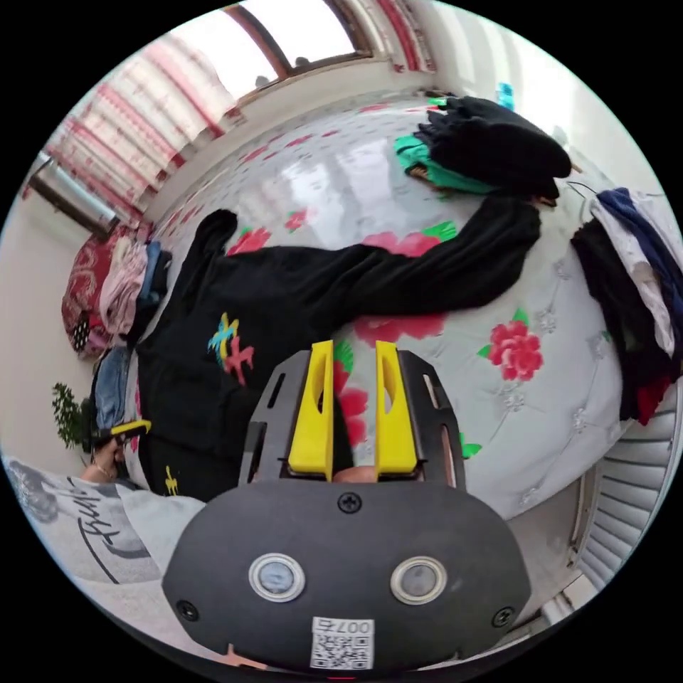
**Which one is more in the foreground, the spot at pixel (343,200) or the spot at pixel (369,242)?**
the spot at pixel (369,242)

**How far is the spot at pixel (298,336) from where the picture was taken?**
approximately 26.1 centimetres

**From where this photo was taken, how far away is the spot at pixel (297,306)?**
approximately 26.9 centimetres

